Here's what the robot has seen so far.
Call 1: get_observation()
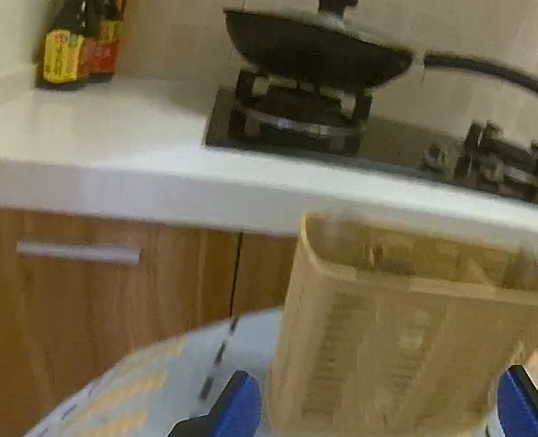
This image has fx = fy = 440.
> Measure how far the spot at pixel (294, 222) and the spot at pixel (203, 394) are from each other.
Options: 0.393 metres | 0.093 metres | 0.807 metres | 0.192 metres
0.192 metres
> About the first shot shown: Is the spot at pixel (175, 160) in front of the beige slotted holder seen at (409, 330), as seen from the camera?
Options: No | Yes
No
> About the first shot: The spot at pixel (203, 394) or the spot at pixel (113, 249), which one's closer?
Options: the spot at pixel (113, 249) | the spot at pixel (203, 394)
the spot at pixel (203, 394)
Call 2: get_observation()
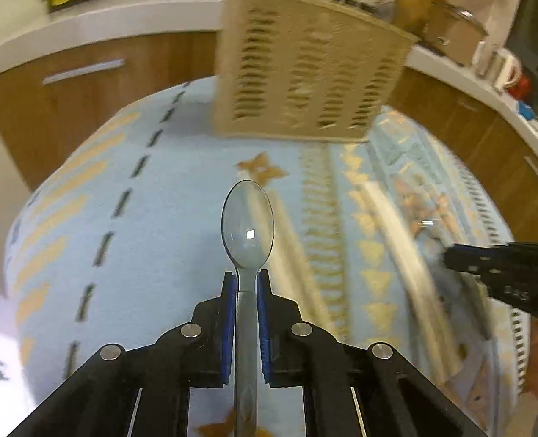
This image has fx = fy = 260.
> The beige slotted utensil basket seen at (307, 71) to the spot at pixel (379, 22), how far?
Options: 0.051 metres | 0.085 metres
0.085 metres
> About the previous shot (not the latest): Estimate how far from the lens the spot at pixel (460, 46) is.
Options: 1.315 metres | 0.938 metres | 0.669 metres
0.938 metres
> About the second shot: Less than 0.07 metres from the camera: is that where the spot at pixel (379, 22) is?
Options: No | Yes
No
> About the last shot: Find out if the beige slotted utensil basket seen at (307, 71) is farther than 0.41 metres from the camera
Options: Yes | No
No
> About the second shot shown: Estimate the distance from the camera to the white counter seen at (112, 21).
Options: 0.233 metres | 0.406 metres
0.233 metres
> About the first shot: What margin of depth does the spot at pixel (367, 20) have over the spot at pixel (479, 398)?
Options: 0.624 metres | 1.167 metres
0.624 metres
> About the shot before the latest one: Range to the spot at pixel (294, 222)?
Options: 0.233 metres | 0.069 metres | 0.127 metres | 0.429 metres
0.429 metres
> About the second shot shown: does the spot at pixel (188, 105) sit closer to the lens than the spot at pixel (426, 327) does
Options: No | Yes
No
